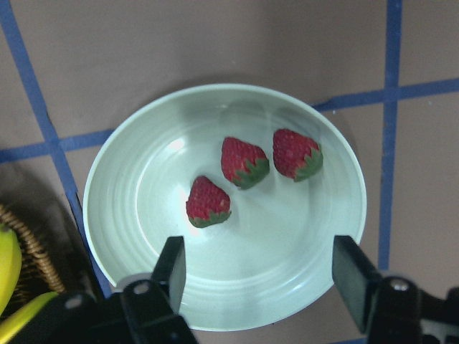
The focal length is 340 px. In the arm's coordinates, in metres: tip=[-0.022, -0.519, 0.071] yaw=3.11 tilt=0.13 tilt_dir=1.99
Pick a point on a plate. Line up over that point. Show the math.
Plate: pixel (259, 265)
Where the gripper would land: (248, 193)
Error right in the picture ≈ 0.010 m
Error up in the picture ≈ -0.072 m
Picture right, in the arm's axes = (cos(yaw), sin(yaw)) = (cos(3.11), sin(3.11)) = (-1.000, 0.032)
Picture up, in the arm's axes = (-sin(yaw), cos(yaw)) = (-0.032, -1.000)
Move = error right · picture right + error up · picture up = 0.010 · (-1.000, 0.032) + (-0.072) · (-0.032, -1.000) = (-0.008, 0.072) m
Goal = tip + move = (-0.022, -0.519) + (-0.008, 0.072) = (-0.030, -0.447) m
Length of the move = √((-0.008)² + 0.072²) = 0.072 m
Lined up before moving (within 0.02 m)? 0.072 ≥ 0.02, so no
